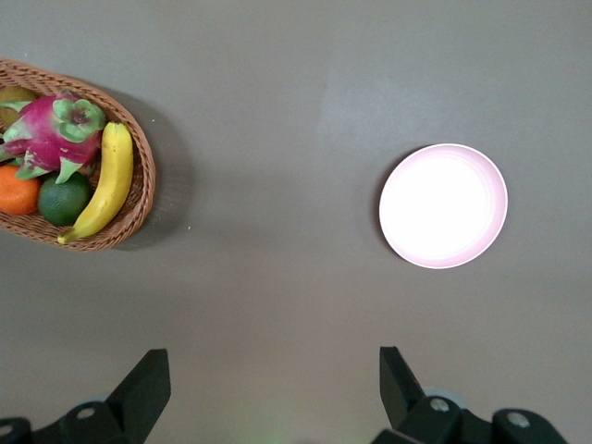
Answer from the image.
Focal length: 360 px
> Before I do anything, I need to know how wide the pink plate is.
0.196 m, roughly.
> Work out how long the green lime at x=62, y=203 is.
I'd put the green lime at x=62, y=203 at 0.086 m.
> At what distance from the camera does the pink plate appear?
0.568 m from the camera.
